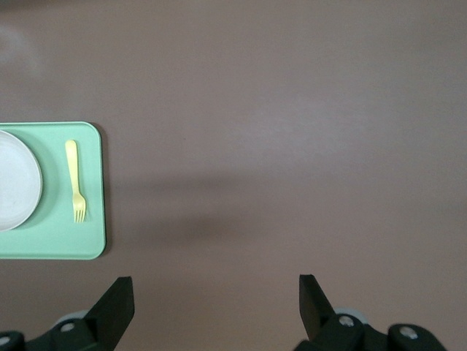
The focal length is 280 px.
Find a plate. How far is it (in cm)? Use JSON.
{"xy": [15, 189], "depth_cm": 54.9}
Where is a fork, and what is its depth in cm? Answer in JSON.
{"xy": [76, 180], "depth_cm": 54.1}
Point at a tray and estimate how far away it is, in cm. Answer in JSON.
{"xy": [66, 237], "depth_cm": 55.2}
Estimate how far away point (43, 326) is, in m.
0.574
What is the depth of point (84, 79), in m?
0.529
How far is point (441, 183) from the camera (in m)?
0.508
